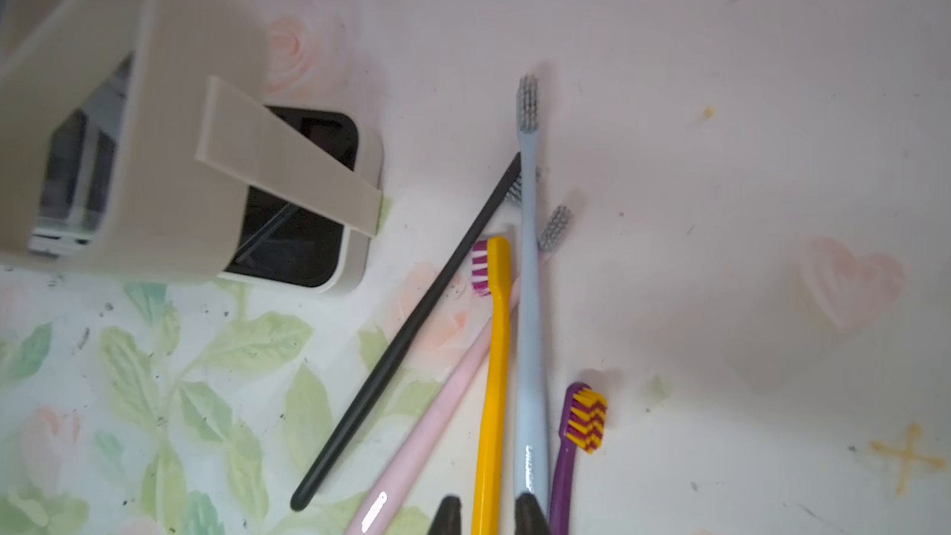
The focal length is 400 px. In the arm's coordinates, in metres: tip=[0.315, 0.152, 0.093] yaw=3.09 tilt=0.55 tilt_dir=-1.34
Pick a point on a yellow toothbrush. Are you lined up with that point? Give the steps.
Yellow toothbrush: pixel (496, 344)
Going straight down, the gripper lands at: (519, 417)
Error right in the image ≈ -0.010 m
Error up in the image ≈ 0.031 m
Image right, in the arm's axes = (cos(yaw), sin(yaw)) = (cos(3.09), sin(3.09)) = (-0.999, 0.052)
Image up, in the arm's axes = (-sin(yaw), cos(yaw)) = (-0.052, -0.999)
Move = error right * image right + error up * image up = -0.010 * (-0.999, 0.052) + 0.031 * (-0.052, -0.999) = (0.008, -0.031) m
Target = tip + move = (0.315, 0.152) + (0.008, -0.031) = (0.323, 0.121) m
Distance to move = sqrt(0.008^2 + (-0.031)^2) = 0.032 m
Lined up (within 0.02 m)? 0.032 >= 0.02, so no
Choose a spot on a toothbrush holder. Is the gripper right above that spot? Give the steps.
Toothbrush holder: pixel (187, 56)
Going straight down, the gripper lands at: (519, 417)
Error right in the image ≈ -0.068 m
Error up in the image ≈ 0.100 m
Image right, in the arm's axes = (cos(yaw), sin(yaw)) = (cos(3.09), sin(3.09)) = (-0.999, 0.052)
Image up, in the arm's axes = (-sin(yaw), cos(yaw)) = (-0.052, -0.999)
Move = error right * image right + error up * image up = -0.068 * (-0.999, 0.052) + 0.100 * (-0.052, -0.999) = (0.063, -0.103) m
Target = tip + move = (0.315, 0.152) + (0.063, -0.103) = (0.378, 0.049) m
Distance to move = sqrt(0.063^2 + (-0.103)^2) = 0.121 m
Lined up (within 0.02 m)? 0.121 >= 0.02, so no
